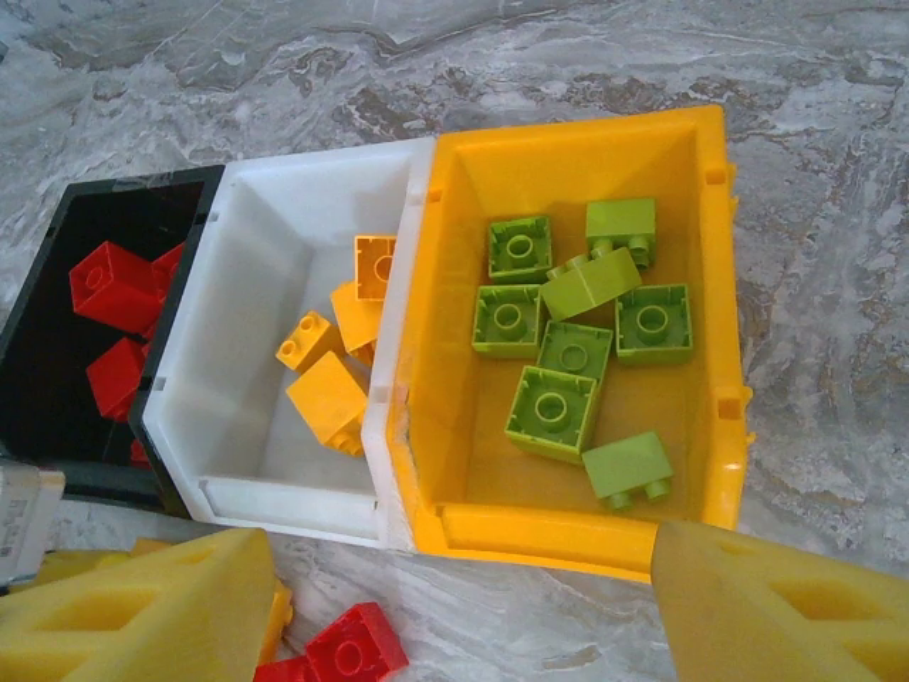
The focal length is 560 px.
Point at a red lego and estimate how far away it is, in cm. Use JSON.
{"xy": [111, 284], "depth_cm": 30.4}
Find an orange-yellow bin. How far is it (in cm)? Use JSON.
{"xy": [480, 183], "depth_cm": 26.6}
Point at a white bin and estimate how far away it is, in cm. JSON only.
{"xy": [247, 465], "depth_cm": 29.6}
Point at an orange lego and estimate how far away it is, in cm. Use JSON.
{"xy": [374, 249], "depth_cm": 27.5}
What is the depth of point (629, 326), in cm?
25.1
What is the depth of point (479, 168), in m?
0.255
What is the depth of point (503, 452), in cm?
26.6
